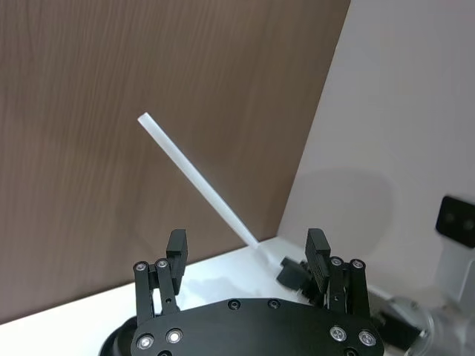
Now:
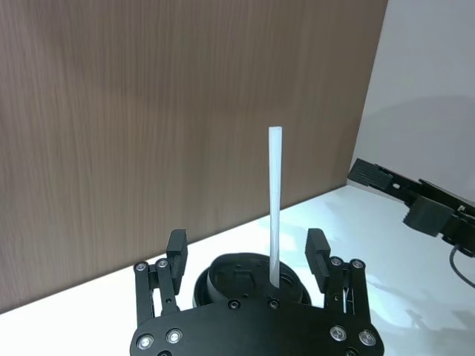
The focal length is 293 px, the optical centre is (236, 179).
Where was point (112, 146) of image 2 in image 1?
[43, 190]
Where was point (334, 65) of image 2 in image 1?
[272, 130]
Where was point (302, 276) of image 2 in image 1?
hidden
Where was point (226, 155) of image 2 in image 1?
[162, 204]
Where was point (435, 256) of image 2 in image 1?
hidden
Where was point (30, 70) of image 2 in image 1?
out of view
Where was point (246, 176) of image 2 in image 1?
[180, 224]
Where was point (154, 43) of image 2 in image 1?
[103, 99]
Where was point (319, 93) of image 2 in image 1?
[257, 153]
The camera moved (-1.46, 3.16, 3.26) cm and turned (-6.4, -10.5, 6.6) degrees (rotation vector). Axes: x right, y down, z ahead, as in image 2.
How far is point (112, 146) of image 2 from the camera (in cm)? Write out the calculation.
Same point in image 1: (43, 190)
Lens distortion: small
Without the rotation = (43, 190) rotated by (6.4, 10.5, -6.6) degrees = (113, 175)
Parallax in y = 175 - 146 = 29 px
Pixels from centre = 175 - 179 = -4 px
Depth = (focal length * move down - pixels from centre * move ahead) / parallax = (293 * 3.16 - (-4) * 3.26) / 29 = (925.88 - (-13.04)) / 29 = 938.92 / 29 = 32.4 cm
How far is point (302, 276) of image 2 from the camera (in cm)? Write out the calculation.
Same point in image 1: hidden, so can't triangulate
Depth by eye ≈ 41.2 cm
